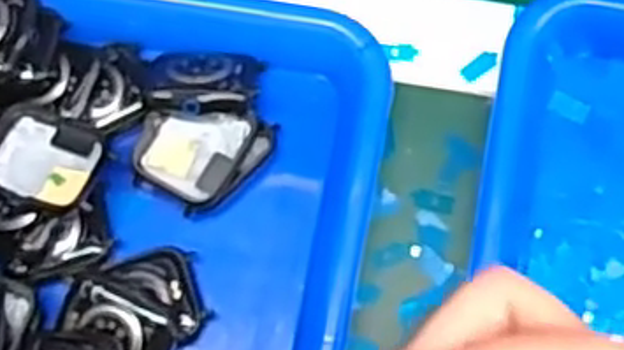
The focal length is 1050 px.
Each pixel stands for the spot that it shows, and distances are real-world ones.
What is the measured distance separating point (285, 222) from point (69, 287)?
0.084m

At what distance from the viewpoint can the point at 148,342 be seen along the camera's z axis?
37.9 centimetres

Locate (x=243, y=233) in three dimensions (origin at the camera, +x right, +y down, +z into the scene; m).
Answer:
(-0.026, 0.022, 0.407)

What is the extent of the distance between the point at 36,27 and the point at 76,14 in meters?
0.018

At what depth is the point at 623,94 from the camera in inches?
15.93

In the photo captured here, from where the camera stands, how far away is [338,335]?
373 mm

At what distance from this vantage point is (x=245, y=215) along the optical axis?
0.410 m

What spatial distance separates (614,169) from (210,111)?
0.156 meters

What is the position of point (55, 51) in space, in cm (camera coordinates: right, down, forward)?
(-9.9, -4.7, 40.6)

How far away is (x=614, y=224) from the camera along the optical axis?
1.287 feet

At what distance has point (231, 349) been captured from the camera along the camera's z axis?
39.5 cm

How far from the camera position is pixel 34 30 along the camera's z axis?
0.401 m

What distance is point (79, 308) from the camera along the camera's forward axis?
15.21 inches

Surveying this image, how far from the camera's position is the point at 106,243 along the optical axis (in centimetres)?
40.1

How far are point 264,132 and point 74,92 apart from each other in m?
0.075

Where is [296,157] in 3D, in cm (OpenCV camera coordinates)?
(-0.6, -0.7, 41.4)

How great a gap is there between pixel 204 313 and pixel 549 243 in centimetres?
13.2

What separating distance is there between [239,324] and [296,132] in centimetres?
7.8
